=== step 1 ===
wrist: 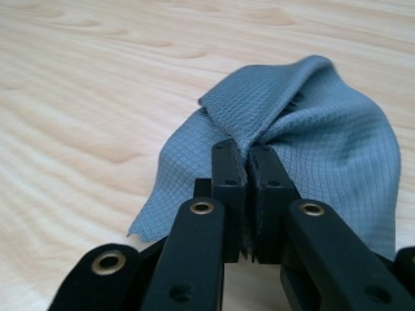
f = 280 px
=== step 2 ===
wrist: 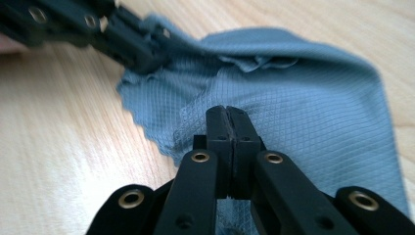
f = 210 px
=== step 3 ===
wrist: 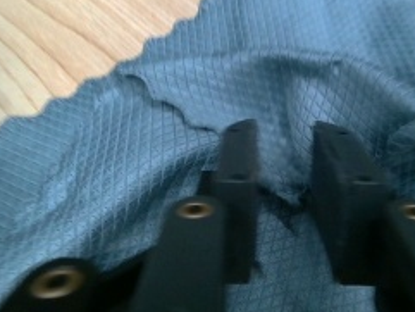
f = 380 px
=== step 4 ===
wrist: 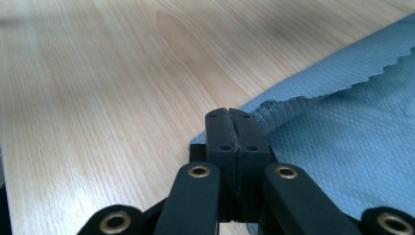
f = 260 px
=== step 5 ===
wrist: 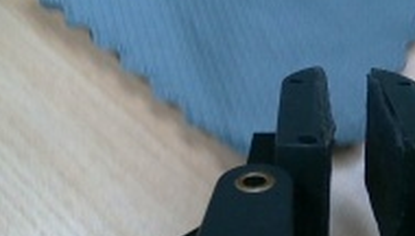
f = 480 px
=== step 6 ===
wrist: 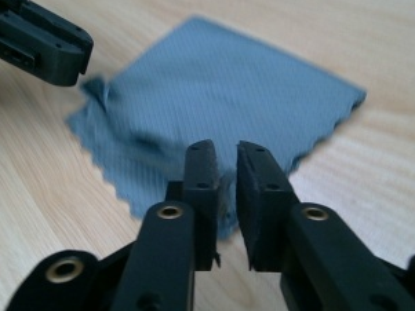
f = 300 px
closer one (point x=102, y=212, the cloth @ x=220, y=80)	point x=102, y=212
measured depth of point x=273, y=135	15.5 cm
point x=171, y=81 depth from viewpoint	19.0 cm
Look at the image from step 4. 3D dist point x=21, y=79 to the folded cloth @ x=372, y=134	23.9 cm
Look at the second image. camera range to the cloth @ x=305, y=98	11.2 cm
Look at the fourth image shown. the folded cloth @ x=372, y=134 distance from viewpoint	16.2 cm
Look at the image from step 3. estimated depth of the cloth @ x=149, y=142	11.2 cm
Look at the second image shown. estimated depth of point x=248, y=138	7.8 cm
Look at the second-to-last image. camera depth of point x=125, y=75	15.5 cm
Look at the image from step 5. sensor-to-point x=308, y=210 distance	7.2 cm
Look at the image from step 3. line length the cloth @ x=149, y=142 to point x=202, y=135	1.6 cm
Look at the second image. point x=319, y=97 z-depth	11.3 cm
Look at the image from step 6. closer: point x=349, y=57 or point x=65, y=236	point x=65, y=236
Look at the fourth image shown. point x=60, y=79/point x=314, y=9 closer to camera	point x=60, y=79
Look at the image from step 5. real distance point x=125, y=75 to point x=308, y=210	9.6 cm
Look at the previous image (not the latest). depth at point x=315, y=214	7.2 cm
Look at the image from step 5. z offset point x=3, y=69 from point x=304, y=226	9.4 cm
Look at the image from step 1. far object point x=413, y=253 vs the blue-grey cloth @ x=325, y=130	the blue-grey cloth @ x=325, y=130
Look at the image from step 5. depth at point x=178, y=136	14.0 cm
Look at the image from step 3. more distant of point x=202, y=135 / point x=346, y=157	point x=202, y=135
